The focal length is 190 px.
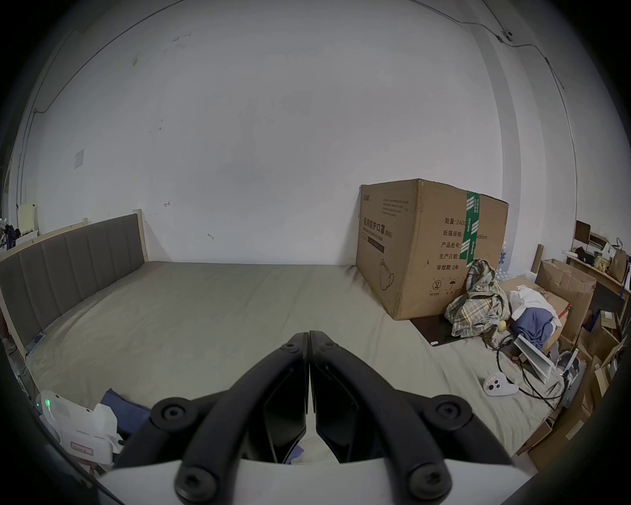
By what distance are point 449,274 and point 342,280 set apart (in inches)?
20.45

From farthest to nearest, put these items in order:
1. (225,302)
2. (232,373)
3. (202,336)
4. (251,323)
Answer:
(225,302), (251,323), (202,336), (232,373)

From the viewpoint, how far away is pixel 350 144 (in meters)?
1.01

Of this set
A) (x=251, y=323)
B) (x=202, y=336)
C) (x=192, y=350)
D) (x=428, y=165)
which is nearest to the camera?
(x=192, y=350)

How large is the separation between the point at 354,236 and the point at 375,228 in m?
0.29

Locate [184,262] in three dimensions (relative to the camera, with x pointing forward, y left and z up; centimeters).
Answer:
(110.5, 88.1, -7.0)

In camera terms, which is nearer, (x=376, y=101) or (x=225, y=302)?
(x=225, y=302)

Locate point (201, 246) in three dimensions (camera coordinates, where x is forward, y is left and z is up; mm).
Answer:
(1117, 741, 37)

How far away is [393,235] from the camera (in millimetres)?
703

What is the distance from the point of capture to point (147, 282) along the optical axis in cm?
77.3

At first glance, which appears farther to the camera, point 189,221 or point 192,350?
point 189,221

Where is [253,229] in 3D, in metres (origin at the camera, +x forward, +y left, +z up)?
(1.117, 0.372, 0.137)

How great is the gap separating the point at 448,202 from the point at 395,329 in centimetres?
46.4

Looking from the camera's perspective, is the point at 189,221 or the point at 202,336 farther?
the point at 189,221

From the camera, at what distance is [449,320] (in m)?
0.60

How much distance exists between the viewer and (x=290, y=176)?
104.5 cm

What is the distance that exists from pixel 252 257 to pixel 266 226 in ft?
0.71

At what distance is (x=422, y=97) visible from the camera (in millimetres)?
908

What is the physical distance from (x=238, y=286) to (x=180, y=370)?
1.696 feet

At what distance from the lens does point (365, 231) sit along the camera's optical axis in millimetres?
1025

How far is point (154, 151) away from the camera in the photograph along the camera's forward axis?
0.89 m

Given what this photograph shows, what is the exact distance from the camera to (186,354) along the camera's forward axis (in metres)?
0.41

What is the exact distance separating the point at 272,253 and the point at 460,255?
3.245 ft
